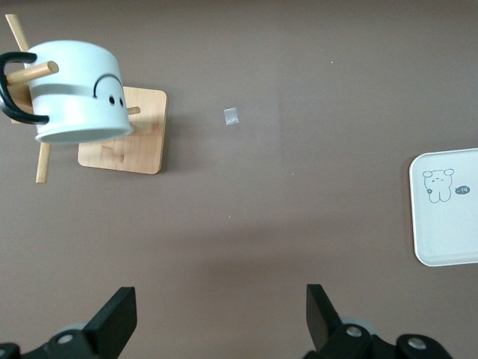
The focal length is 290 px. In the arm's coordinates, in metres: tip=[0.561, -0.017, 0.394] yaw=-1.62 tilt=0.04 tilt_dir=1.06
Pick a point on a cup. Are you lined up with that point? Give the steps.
Cup: pixel (78, 102)
Going straight down, the gripper lands at: (243, 200)
Offset right in the picture ≈ -0.148 m
Offset up in the picture ≈ 0.133 m
Picture right, in the arm's axes = (cos(yaw), sin(yaw)) = (cos(-1.62), sin(-1.62)) = (-0.049, -0.999)
Picture up, in the arm's axes = (-sin(yaw), cos(yaw)) = (0.999, -0.049)
Move = offset right * picture right + offset up * picture up = -0.148 * (-0.049, -0.999) + 0.133 * (0.999, -0.049) = (0.140, 0.141) m
Goal = tip + move = (0.561, -0.017) + (0.140, 0.141) = (0.701, 0.124) m
Length of the move = sqrt(0.140^2 + 0.141^2) = 0.199 m
Lined up (within 0.02 m)? 0.199 >= 0.02, so no
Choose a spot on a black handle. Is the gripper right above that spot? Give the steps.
Black handle: pixel (9, 108)
Going straight down, the gripper lands at: (243, 200)
Offset right in the picture ≈ -0.188 m
Offset up in the picture ≈ 0.124 m
Picture right, in the arm's axes = (cos(yaw), sin(yaw)) = (cos(-1.62), sin(-1.62)) = (-0.049, -0.999)
Picture up, in the arm's axes = (-sin(yaw), cos(yaw)) = (0.999, -0.049)
Move = offset right * picture right + offset up * picture up = -0.188 * (-0.049, -0.999) + 0.124 * (0.999, -0.049) = (0.133, 0.182) m
Goal = tip + move = (0.561, -0.017) + (0.133, 0.182) = (0.694, 0.165) m
Length of the move = sqrt(0.133^2 + 0.182^2) = 0.225 m
Lined up (within 0.02 m)? 0.225 >= 0.02, so no
